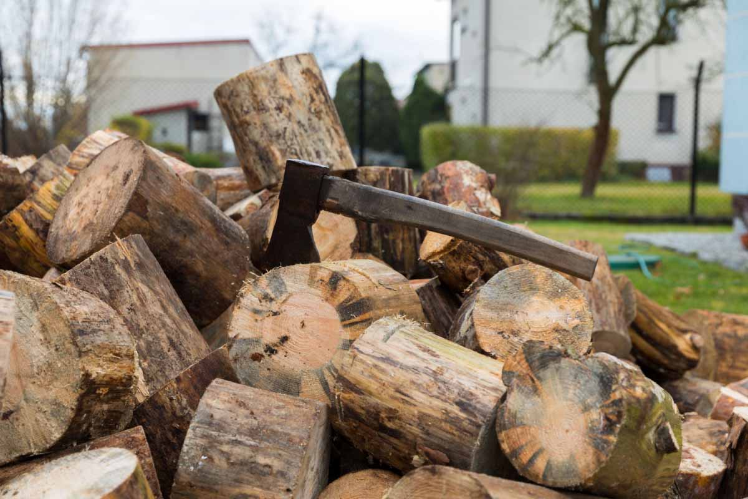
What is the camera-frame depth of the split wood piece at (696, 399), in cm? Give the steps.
Edge pixels: (661, 384), (719, 393)
Actual span across the view ≈ 26.6 cm
Apparent span = √((719 - 661)² + (393 - 384)²) = 59 px
Focal length ≈ 720 px
Depth = focal length · actual span / apparent span = 720 · 26.6 / 59 = 324.6 cm
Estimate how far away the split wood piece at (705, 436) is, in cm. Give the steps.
Edge pixels: (682, 429), (726, 440)
Actual span across the view ≈ 16.3 cm
Apparent span = √((726 - 682)² + (440 - 429)²) = 45 px
Depth = focal length · actual span / apparent span = 720 · 16.3 / 45 = 260.8 cm
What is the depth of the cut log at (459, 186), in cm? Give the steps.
Edge pixels: (418, 184), (501, 208)
Actual span across the view ≈ 39.8 cm
Apparent span = √((501 - 418)² + (208 - 184)²) = 86 px
Depth = focal length · actual span / apparent span = 720 · 39.8 / 86 = 333.2 cm
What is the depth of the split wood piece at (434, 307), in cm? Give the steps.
Edge pixels: (420, 279), (446, 338)
Actual span across the view ≈ 24.3 cm
Apparent span = √((446 - 420)² + (338 - 279)²) = 64 px
Depth = focal length · actual span / apparent span = 720 · 24.3 / 64 = 273.4 cm
